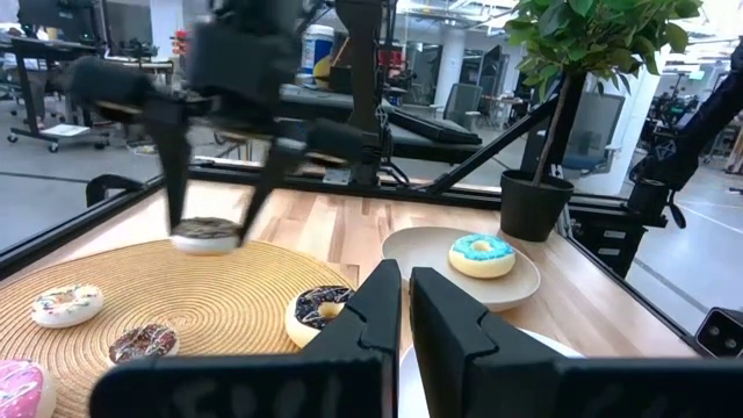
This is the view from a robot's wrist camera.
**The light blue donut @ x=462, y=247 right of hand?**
Yes.

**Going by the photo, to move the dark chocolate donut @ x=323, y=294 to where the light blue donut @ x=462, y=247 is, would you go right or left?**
Right.

